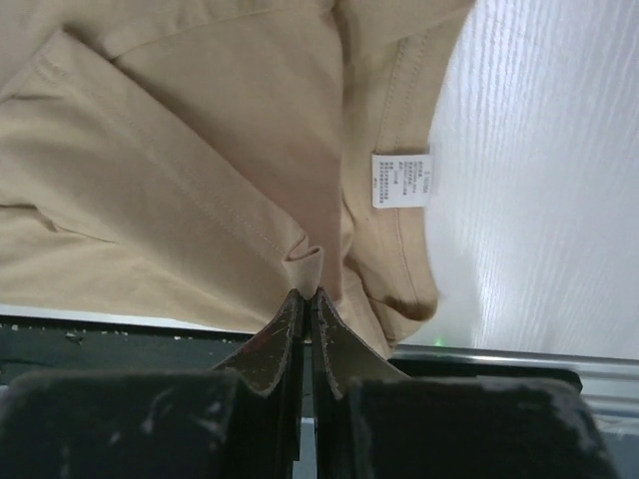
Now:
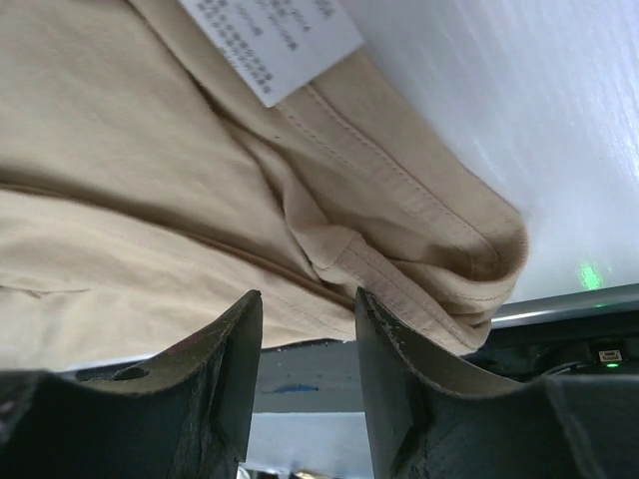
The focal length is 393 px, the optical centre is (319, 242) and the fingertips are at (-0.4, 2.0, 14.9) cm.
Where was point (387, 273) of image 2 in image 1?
[365, 302]
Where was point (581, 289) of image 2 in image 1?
[434, 344]
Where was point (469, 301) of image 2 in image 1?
[396, 331]
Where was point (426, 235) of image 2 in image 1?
[391, 288]
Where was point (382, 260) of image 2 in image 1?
[365, 297]
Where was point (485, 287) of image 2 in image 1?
[409, 324]
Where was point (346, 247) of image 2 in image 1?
[354, 285]
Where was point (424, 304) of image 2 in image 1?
[376, 328]
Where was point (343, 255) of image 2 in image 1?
[351, 288]
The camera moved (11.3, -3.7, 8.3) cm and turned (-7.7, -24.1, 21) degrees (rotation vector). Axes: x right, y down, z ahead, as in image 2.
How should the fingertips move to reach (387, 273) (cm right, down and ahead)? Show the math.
Match in image 1: (365, 302)
Lens distortion: small
Corrected for the turn = (365, 302) rotated by (7.7, 24.1, -21) degrees = (560, 197)
Shift in x = 560 − 387 = 173 px
Pixels from centre = 560 − 319 = 241 px
Depth = (focal length × move right − pixels from centre × move ahead) ÷ shift = (393 × 11.3 − 241 × 8.3) ÷ 173 = (4440.9 − 2000.3) ÷ 173 = 2440.6 ÷ 173 = 14.1 cm
Right of the camera = (x − centre x) × depth ÷ focal length = (387 − 319) × 14.1 ÷ 393 = 2.4 cm
Down from the camera = (y − centre y) × depth ÷ focal length = (273 − 242) × 14.1 ÷ 393 = 1.1 cm
Offset = (right, down, depth) − fingertips = (2.4, 1.1, 14.1) − (-0.4, 2.0, 14.9) = (2.8, -0.9, -0.8) cm
Would closing now pinch that exact spot? maybe
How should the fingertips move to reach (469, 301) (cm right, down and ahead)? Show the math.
Match in image 1: (396, 331)
Lens distortion: small
Corrected for the turn = (396, 331) rotated by (7.7, 24.1, -21) degrees = (613, 216)
Shift in x = 613 − 469 = 144 px
Pixels from centre = 613 − 319 = 294 px
Depth = (focal length × move right − pixels from centre × move ahead) ÷ shift = (393 × 11.3 − 294 × 8.3) ÷ 144 = (4440.9 − 2440.2) ÷ 144 = 2000.7 ÷ 144 = 13.9 cm
Right of the camera = (x − centre x) × depth ÷ focal length = (469 − 319) × 13.9 ÷ 393 = 5.3 cm
Down from the camera = (y − centre y) × depth ÷ focal length = (301 − 242) × 13.9 ÷ 393 = 2.1 cm
Offset = (right, down, depth) − fingertips = (5.3, 2.1, 13.9) − (-0.4, 2.0, 14.9) = (5.7, 0.1, -1.0) cm
Would closing now pinch that exact spot? no
